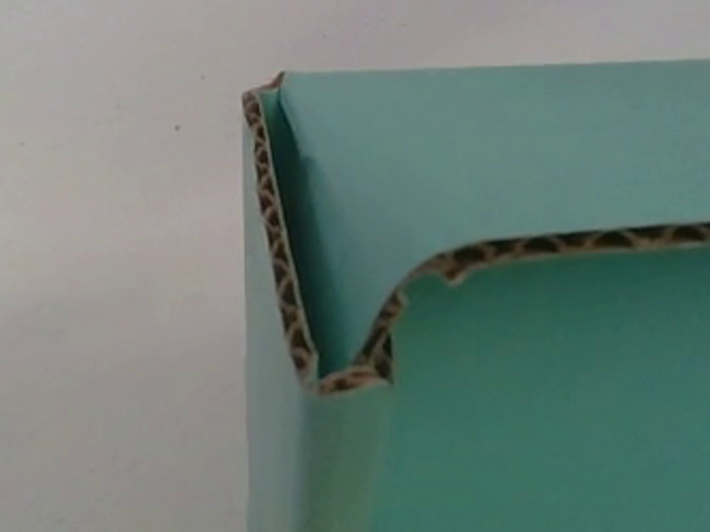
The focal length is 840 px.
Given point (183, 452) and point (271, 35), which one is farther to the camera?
point (271, 35)

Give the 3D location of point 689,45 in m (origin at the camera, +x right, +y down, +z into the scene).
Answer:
(0.132, -0.087, 0.351)

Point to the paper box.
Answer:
(615, 433)

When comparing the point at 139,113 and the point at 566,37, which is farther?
the point at 566,37

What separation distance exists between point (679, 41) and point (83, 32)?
23.3 cm

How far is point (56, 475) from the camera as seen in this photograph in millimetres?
156

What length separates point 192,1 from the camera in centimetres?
30.2

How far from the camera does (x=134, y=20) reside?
285mm

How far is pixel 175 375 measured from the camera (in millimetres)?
181

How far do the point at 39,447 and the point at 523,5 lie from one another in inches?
10.66

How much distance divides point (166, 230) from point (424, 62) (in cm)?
12.9

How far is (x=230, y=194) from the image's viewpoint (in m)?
0.229

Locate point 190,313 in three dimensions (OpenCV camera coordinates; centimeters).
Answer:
(-3.9, 1.1, 19.5)

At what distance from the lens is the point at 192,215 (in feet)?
0.719

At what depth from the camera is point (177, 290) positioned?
19.9 centimetres

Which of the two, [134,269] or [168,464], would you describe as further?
[134,269]

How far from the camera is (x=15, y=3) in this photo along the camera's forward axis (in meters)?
0.279
